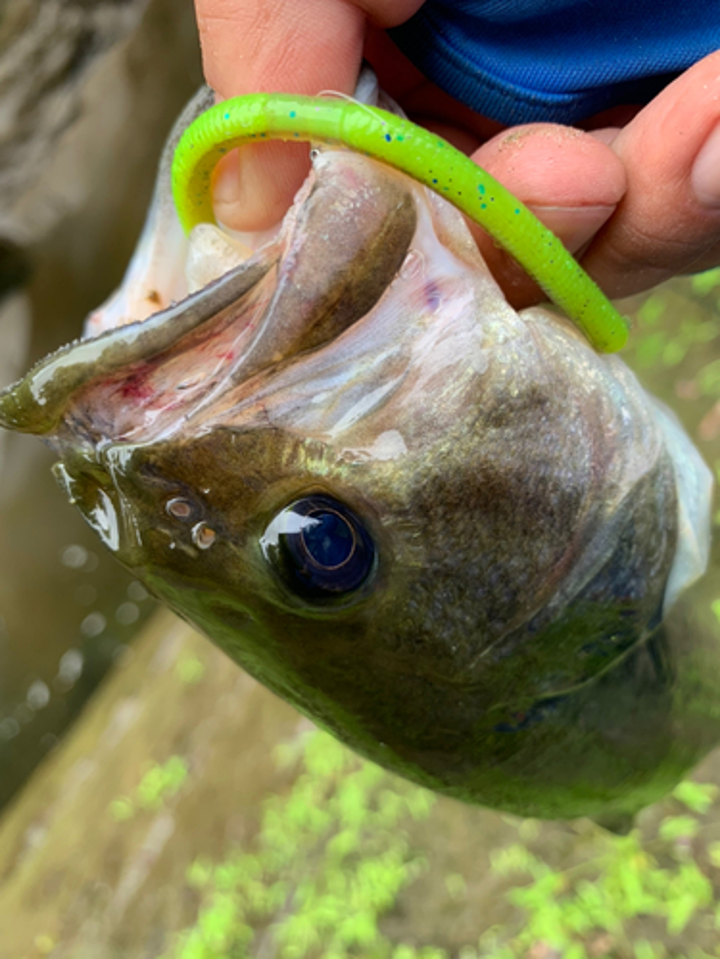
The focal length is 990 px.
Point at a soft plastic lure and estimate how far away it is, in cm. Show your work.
Pixel: (408, 160)
Endpoints: (208, 110), (626, 325)
Size in the image = √((626 - 208)² + (325 - 110)²) = 470 px
Physical size ≈ 7.2 cm
Distance from the camera = focal length × physical size / size in the image = 990 × 7.2 / 470 = 15.2 cm
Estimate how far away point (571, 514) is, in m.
0.166
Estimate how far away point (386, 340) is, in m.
0.151
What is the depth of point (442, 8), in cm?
18.3
